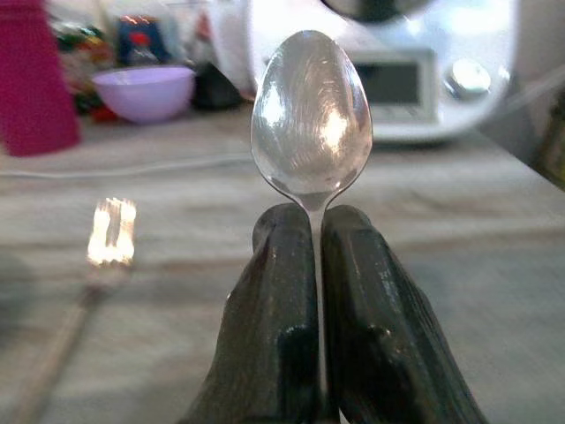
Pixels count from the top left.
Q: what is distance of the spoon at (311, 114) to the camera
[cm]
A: I'd estimate 12.0 centimetres.
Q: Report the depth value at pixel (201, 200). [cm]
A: Roughly 29.8 centimetres.
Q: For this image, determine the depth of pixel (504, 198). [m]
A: Somewhere near 0.283 metres.
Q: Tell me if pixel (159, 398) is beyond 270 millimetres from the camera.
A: nope
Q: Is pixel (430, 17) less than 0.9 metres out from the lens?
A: yep
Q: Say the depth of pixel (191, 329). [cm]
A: Maybe 17.6 centimetres.
